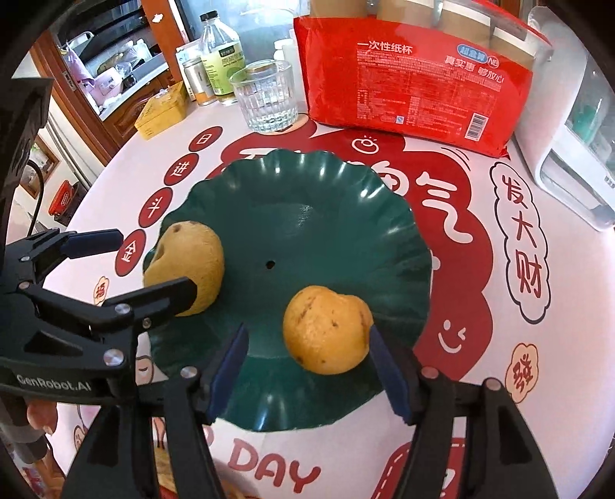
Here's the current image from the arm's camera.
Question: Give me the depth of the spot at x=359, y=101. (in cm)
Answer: About 21.6 cm

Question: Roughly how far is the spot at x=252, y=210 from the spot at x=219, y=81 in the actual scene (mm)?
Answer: About 298 mm

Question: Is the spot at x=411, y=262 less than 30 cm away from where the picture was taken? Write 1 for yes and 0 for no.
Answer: 1

